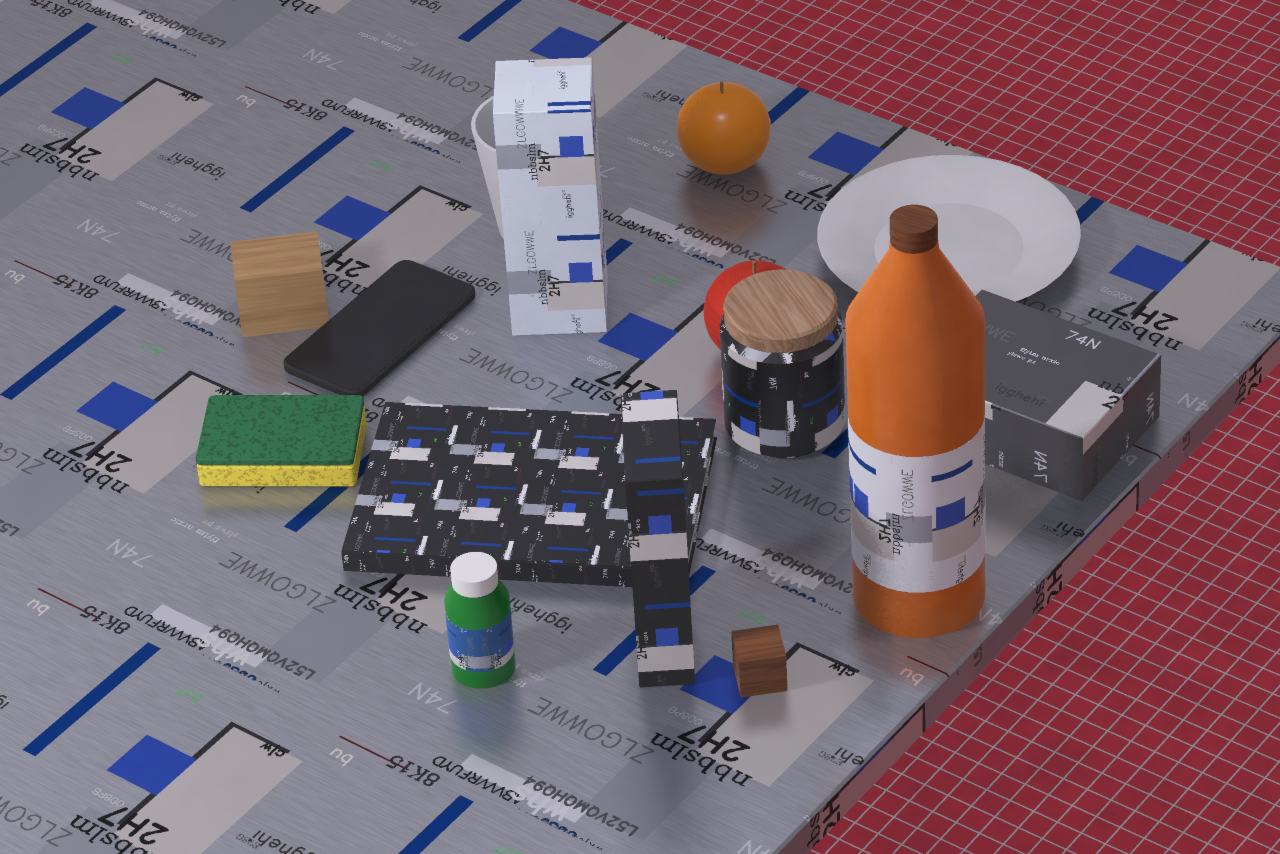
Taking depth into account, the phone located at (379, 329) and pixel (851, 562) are 1.4 ft apart.
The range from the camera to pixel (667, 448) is 9.2 ft.
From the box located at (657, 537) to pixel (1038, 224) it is 1.8 ft.
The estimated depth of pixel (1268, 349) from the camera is 10.3 ft.
